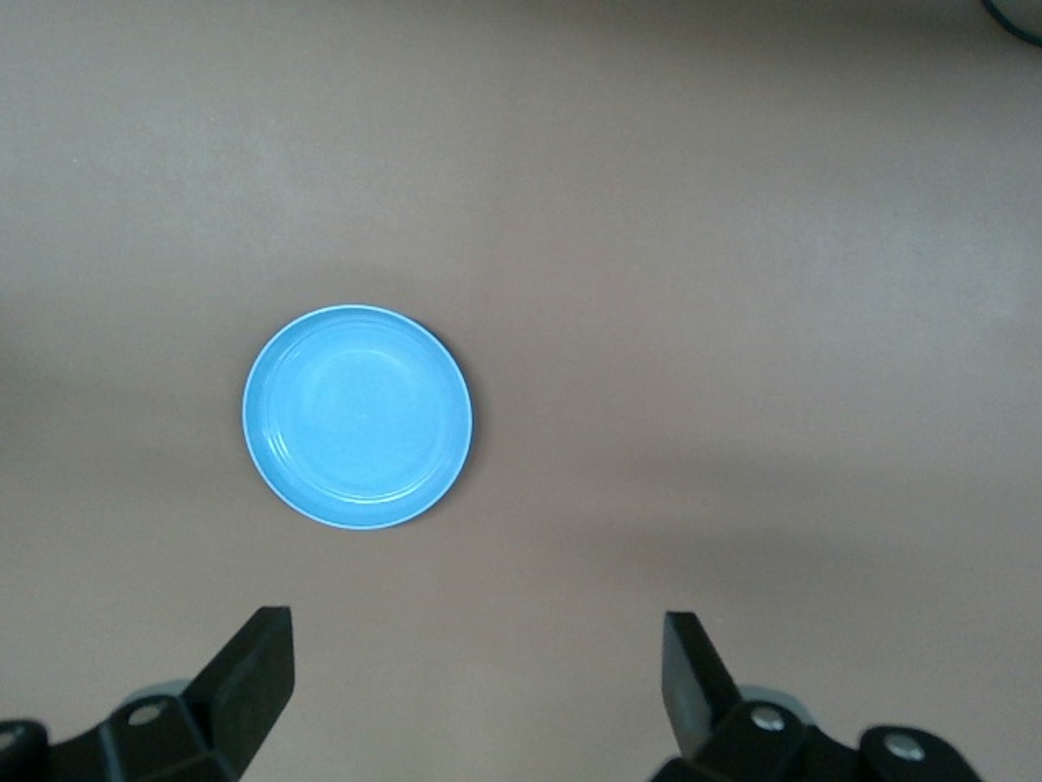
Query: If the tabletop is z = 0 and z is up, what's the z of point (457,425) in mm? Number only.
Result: 16
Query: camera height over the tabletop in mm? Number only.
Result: 561
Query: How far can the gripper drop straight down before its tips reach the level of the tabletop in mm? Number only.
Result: 407
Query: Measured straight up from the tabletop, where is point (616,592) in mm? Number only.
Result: 0
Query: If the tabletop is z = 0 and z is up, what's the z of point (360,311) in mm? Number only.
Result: 16
